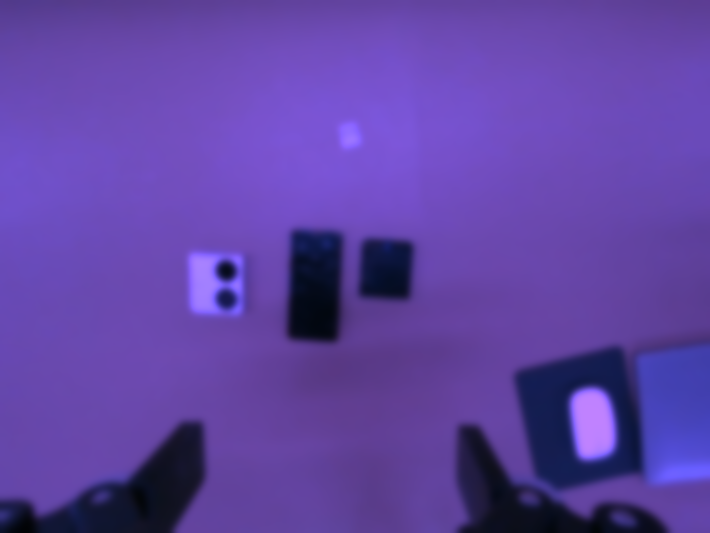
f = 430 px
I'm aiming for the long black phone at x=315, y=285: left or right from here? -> left
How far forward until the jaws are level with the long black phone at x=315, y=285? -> 17.4 inches
